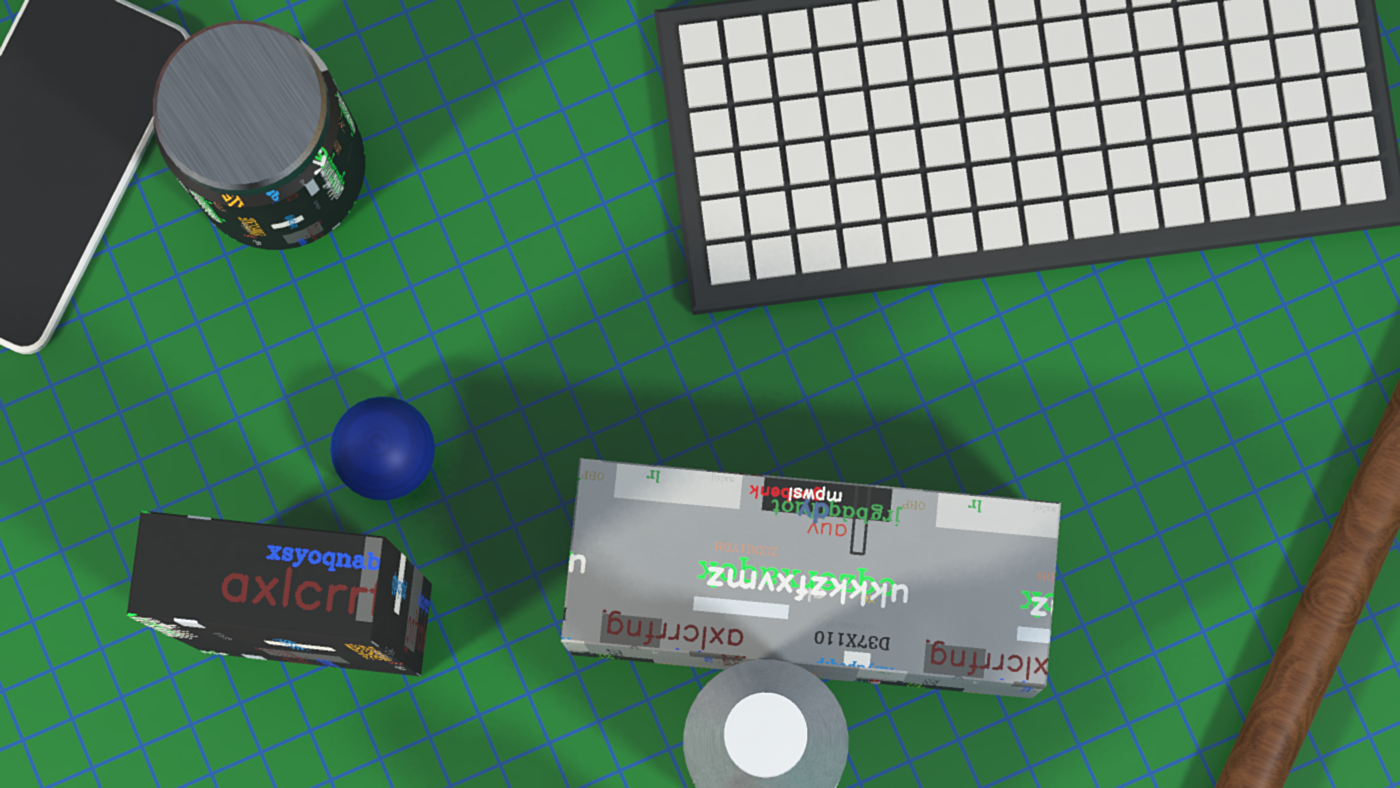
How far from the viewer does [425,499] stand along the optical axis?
4.740ft

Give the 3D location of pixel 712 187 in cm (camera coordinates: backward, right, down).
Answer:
(-144.5, 0.5, -8.6)

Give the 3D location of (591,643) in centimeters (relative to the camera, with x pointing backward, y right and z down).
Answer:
(-136.1, -4.3, 9.8)

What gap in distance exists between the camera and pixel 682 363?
145.1 centimetres

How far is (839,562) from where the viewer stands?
1363mm

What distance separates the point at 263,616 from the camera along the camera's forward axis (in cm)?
125.8

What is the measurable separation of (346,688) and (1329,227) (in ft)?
1.478

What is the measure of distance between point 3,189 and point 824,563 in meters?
0.387

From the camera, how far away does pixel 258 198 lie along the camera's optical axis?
136.6 cm

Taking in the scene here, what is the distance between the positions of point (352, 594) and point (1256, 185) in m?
0.432

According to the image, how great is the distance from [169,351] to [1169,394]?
41.9 cm

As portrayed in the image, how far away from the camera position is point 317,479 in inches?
56.97

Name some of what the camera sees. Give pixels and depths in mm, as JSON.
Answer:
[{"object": "ball", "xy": [382, 448], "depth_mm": 1405}, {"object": "jar", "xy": [258, 134], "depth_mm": 1352}]

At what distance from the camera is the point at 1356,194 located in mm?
1439

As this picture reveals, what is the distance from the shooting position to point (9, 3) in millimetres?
1480
